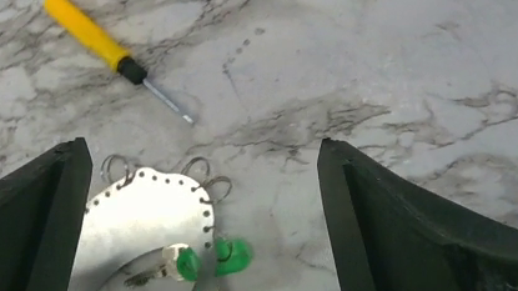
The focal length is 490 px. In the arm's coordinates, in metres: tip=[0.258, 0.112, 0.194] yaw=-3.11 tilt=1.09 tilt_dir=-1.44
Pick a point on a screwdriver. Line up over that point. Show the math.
Screwdriver: at (63, 11)
Where the gripper would land: (270, 177)
Gap right in the image: about -0.143 m
Gap up in the image: about 0.121 m
Image right, in the arm's axes = (cos(yaw), sin(yaw)) = (cos(-3.11), sin(-3.11)) = (-1.000, -0.032)
Image up, in the arm's axes = (-sin(yaw), cos(yaw)) = (0.032, -1.000)
Move = gap right * image right + gap up * image up = -0.143 * (-1.000, -0.032) + 0.121 * (0.032, -1.000) = (0.147, -0.116) m
New position = tip + move = (0.258, 0.112) + (0.147, -0.116) = (0.405, -0.004) m
Length of the move = sqrt(0.147^2 + (-0.116)^2) = 0.187 m
Lined up before the move (within 0.02 m)? 0.187 >= 0.02, so no
